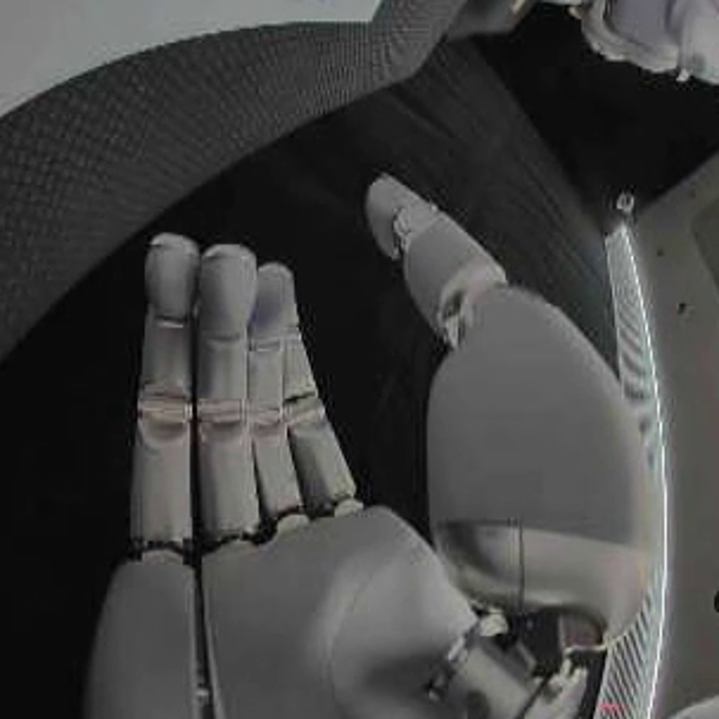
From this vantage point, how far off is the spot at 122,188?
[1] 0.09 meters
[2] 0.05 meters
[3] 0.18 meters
3
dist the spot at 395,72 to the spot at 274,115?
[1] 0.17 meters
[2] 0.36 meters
2
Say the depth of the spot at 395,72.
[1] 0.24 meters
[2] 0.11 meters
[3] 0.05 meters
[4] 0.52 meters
4
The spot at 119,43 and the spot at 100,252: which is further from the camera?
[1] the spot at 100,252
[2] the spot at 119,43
1
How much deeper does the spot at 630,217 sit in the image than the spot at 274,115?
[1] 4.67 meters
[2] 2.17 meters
2
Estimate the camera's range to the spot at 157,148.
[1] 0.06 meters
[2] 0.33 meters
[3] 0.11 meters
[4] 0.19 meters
4
